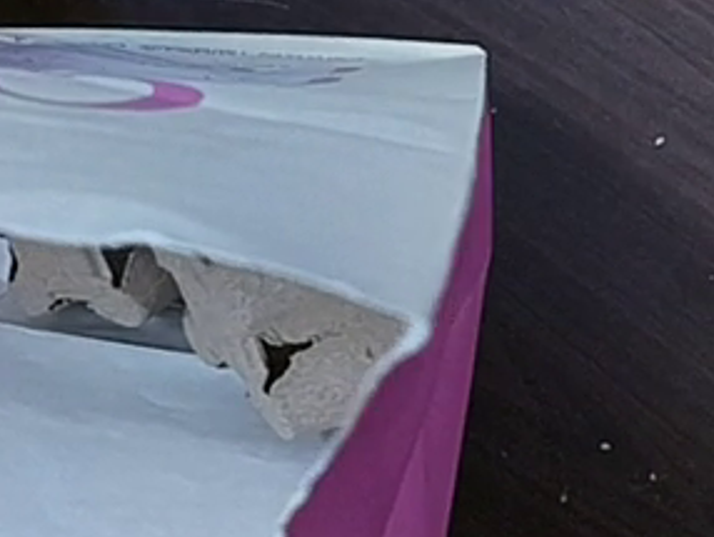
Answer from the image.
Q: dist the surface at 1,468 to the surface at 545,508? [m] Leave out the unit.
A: 0.191
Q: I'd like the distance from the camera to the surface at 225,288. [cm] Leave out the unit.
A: 24.8
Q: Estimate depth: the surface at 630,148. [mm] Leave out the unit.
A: 373
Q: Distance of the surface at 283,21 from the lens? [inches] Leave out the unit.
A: 16.8
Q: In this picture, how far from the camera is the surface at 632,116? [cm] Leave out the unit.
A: 38.4
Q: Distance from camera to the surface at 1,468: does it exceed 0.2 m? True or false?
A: true
